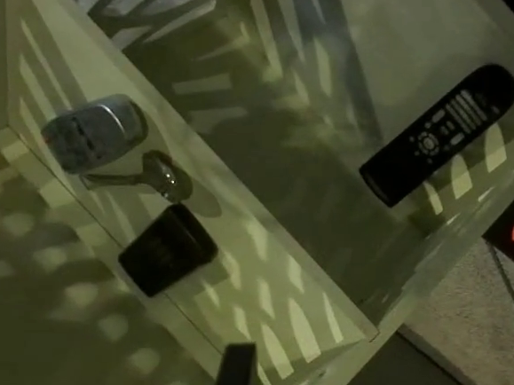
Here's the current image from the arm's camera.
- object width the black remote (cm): 5.3
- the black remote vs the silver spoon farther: black remote
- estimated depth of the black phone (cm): 52.8
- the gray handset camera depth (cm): 47.6
